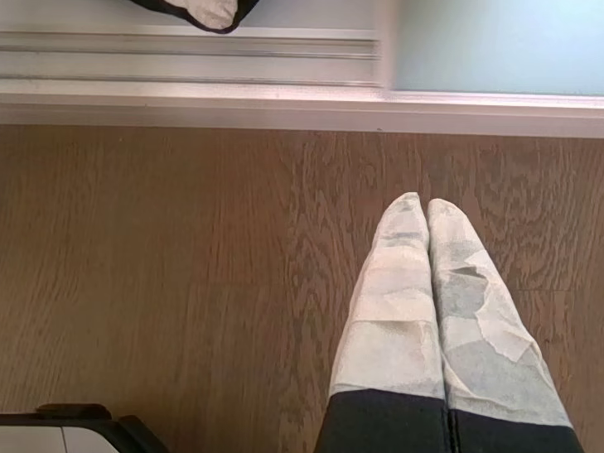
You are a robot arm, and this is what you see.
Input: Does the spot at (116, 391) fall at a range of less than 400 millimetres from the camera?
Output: no
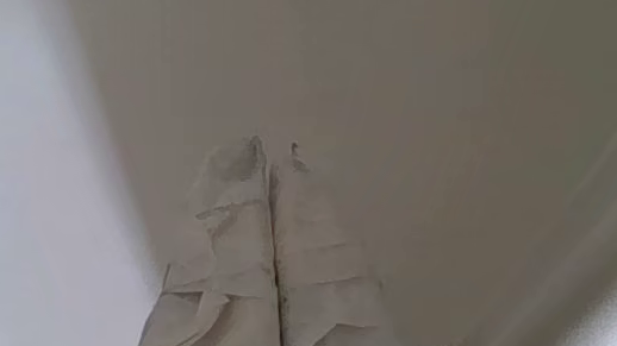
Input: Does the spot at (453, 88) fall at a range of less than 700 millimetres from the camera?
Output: yes
